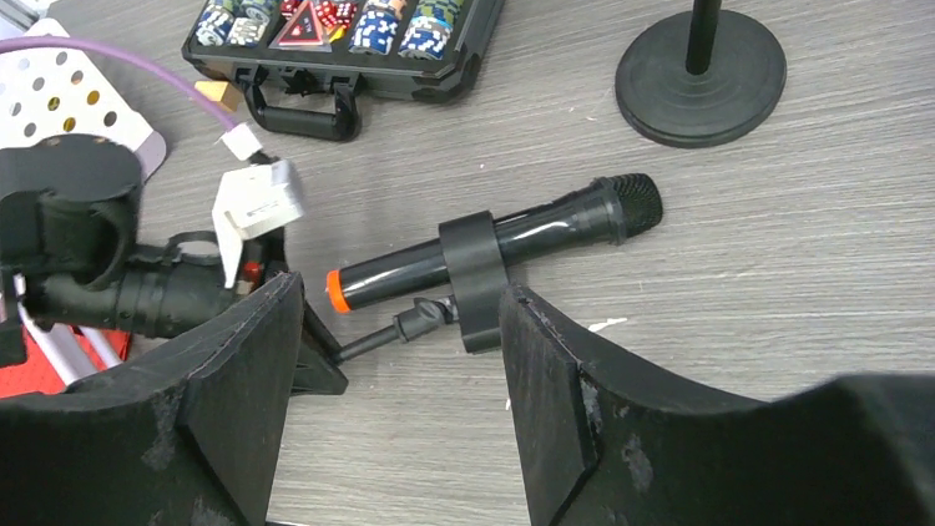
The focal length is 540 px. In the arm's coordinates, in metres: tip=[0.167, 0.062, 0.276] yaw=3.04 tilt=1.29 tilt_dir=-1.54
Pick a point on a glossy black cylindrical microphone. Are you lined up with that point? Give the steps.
Glossy black cylindrical microphone: pixel (606, 212)
Where the gripper would land if lowered straight down: (561, 385)
Offset right in the picture ≈ 0.047 m
Offset up in the picture ≈ 0.106 m
Picture right, in the arm's axes = (cos(yaw), sin(yaw)) = (cos(3.04), sin(3.04)) = (-0.995, 0.101)
Picture up, in the arm's axes = (-sin(yaw), cos(yaw)) = (-0.101, -0.995)
Move = offset right * picture right + offset up * picture up = 0.047 * (-0.995, 0.101) + 0.106 * (-0.101, -0.995) = (-0.057, -0.101) m
Target = tip + move = (0.167, 0.062) + (-0.057, -0.101) = (0.110, -0.039) m
Distance to move = sqrt((-0.057)^2 + (-0.101)^2) = 0.116 m
Lined up (within 0.02 m)? 0.116 >= 0.02, so no
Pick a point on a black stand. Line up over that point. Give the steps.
Black stand: pixel (698, 99)
Where the gripper would land if lowered straight down: (561, 385)
Offset right in the picture ≈ 0.121 m
Offset up in the picture ≈ 0.193 m
Picture right, in the arm's axes = (cos(yaw), sin(yaw)) = (cos(3.04), sin(3.04)) = (-0.995, 0.101)
Picture up, in the arm's axes = (-sin(yaw), cos(yaw)) = (-0.101, -0.995)
Move = offset right * picture right + offset up * picture up = 0.121 * (-0.995, 0.101) + 0.193 * (-0.101, -0.995) = (-0.140, -0.180) m
Target = tip + move = (0.167, 0.062) + (-0.140, -0.180) = (0.027, -0.118) m
Distance to move = sqrt((-0.140)^2 + (-0.180)^2) = 0.228 m
Already lined up (within 0.02 m)? 0.228 >= 0.02, so no
